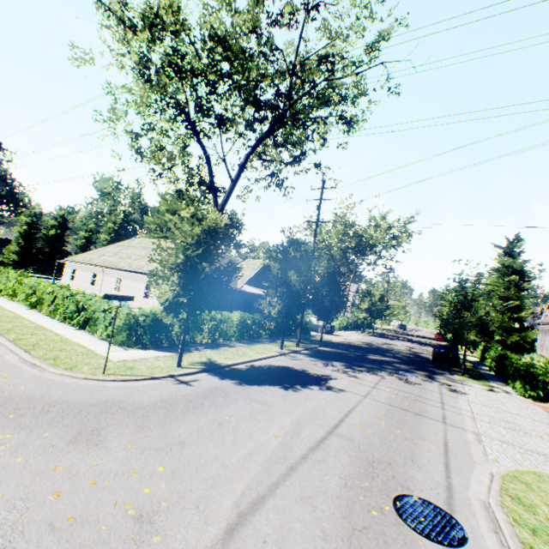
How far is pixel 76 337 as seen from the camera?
39.9 ft

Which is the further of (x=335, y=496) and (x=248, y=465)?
(x=248, y=465)

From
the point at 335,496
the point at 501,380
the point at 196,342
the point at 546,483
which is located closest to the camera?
the point at 335,496

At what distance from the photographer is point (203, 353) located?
13.0 meters

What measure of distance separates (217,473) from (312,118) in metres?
21.3

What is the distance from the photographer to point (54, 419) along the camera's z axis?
5.84 metres

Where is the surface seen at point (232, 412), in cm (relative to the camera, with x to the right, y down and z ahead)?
(-115, 382, 761)

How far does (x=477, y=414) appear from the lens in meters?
10.9

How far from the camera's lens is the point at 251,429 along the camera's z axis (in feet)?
22.4

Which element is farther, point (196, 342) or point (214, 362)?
point (196, 342)

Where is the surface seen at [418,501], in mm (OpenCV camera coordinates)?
(2709, 4278, 5176)

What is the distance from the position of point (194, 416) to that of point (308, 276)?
472 inches

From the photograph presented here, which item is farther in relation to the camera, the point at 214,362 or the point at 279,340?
the point at 279,340

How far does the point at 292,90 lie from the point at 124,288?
23685 mm

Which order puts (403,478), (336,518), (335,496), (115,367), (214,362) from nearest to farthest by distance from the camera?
(336,518) < (335,496) < (403,478) < (115,367) < (214,362)

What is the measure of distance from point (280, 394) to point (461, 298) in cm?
1643

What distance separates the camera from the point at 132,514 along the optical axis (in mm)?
3871

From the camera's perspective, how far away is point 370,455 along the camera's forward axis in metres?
6.54

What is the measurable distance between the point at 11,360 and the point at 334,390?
11147 millimetres

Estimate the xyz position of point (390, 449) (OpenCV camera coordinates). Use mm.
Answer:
(2949, 4451, 6965)

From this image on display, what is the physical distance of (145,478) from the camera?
4.59 m

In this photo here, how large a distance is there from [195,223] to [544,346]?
3131 centimetres

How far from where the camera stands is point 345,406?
9.48 metres
